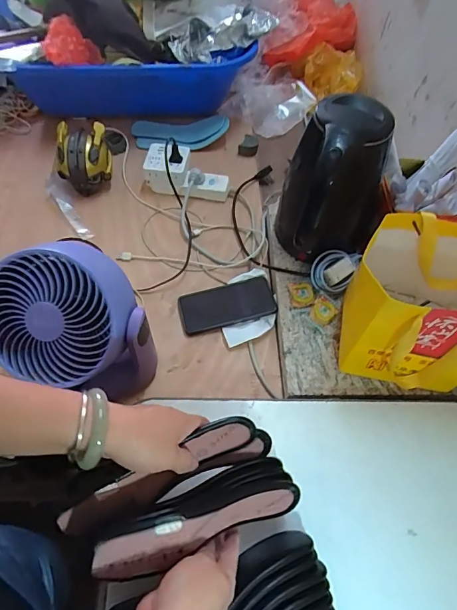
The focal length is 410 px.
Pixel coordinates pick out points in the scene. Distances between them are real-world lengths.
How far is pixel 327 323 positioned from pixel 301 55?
2.650 ft

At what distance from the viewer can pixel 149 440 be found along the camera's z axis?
0.365 metres

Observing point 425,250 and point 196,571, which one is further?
point 425,250

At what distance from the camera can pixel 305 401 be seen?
0.578 metres

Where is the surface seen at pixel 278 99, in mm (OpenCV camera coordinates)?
(133, -546, 1078)

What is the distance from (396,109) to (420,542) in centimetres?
84.2

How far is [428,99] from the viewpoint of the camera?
31.10 inches

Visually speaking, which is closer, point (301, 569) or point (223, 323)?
point (301, 569)

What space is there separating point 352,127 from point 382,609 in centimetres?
59.1

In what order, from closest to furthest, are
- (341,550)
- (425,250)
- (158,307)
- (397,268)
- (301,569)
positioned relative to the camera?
1. (301,569)
2. (341,550)
3. (425,250)
4. (397,268)
5. (158,307)

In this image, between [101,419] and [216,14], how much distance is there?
0.991m

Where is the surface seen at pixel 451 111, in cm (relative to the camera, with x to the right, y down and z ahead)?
(38.8, -33.7, 70.7)

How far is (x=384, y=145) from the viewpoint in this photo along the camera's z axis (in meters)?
0.576

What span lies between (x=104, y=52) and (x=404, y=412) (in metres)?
0.885

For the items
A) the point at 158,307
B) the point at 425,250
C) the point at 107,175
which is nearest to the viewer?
the point at 425,250

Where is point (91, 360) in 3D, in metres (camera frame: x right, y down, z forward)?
(-0.167, 0.068, 0.496)

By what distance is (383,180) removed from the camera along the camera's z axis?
2.114 feet

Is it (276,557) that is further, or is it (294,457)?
(294,457)

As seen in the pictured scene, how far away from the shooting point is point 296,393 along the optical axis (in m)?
0.608

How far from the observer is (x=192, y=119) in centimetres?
99.2

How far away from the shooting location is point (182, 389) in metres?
0.632

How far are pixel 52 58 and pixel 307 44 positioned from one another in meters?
0.654

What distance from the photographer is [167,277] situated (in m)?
0.741
